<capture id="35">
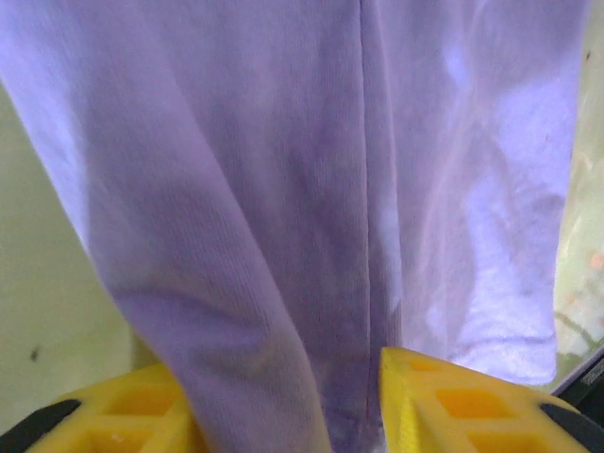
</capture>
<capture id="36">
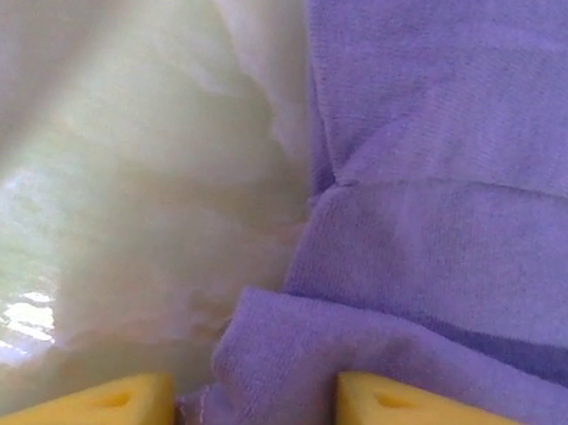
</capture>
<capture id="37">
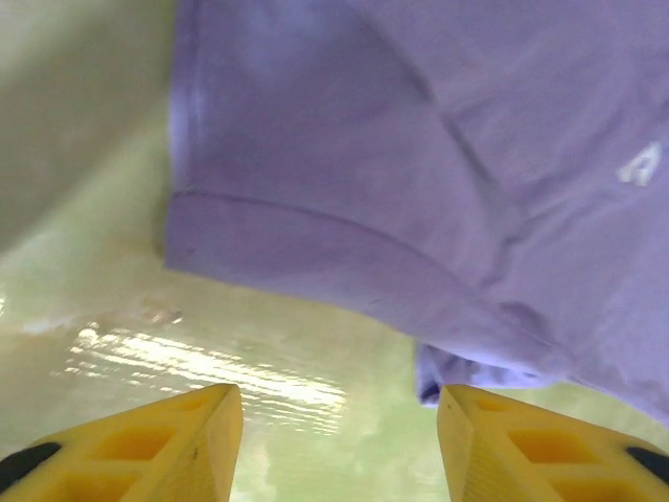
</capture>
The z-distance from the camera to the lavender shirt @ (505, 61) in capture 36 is 3.5 inches.
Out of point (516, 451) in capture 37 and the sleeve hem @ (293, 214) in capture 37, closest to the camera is point (516, 451) in capture 37.
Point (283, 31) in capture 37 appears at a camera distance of 5.3 inches.
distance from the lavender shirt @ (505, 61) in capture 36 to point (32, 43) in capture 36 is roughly 2.9 inches
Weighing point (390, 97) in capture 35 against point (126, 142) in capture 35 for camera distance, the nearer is point (126, 142) in capture 35.
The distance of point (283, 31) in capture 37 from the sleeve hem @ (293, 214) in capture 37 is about 2.4 inches.
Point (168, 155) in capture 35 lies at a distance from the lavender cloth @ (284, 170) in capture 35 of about 1.1 inches.
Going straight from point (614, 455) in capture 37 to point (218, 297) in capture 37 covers 4.7 inches.
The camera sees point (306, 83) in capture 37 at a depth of 5.6 inches.
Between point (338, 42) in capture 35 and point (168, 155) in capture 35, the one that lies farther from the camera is point (338, 42) in capture 35.
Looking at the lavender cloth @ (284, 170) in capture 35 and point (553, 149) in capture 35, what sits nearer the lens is the lavender cloth @ (284, 170) in capture 35.
